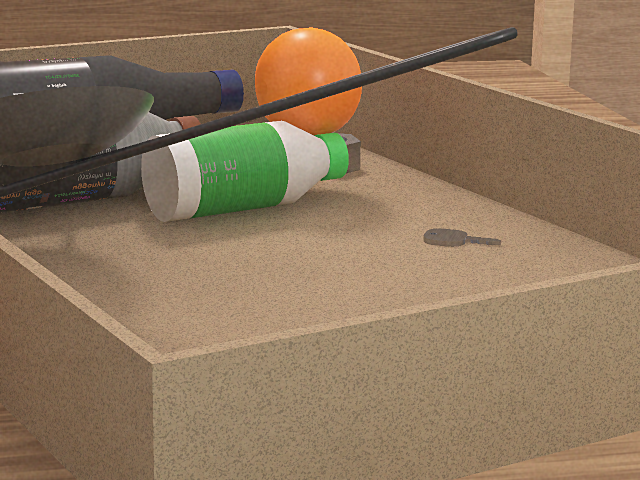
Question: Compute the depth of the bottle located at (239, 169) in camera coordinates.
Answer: around 95.4 centimetres

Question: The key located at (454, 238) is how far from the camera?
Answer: around 92.8 centimetres

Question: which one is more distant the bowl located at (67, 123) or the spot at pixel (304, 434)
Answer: the bowl located at (67, 123)

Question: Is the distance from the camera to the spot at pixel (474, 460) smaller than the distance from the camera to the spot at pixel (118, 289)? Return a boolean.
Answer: true

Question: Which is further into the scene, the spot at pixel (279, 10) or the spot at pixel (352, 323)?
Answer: the spot at pixel (279, 10)

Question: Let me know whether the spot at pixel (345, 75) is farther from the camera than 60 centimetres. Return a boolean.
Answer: true

